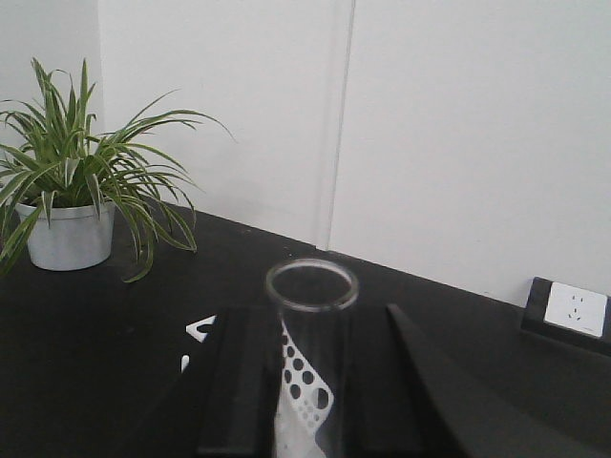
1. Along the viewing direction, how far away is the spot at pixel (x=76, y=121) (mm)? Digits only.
880
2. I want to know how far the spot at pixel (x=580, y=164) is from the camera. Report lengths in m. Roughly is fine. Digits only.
0.80
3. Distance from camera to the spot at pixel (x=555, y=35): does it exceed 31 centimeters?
yes
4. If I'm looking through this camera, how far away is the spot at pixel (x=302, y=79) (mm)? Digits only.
1015
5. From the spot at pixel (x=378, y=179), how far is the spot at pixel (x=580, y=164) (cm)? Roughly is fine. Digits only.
36
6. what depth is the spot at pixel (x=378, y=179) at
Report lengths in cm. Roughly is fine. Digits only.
98
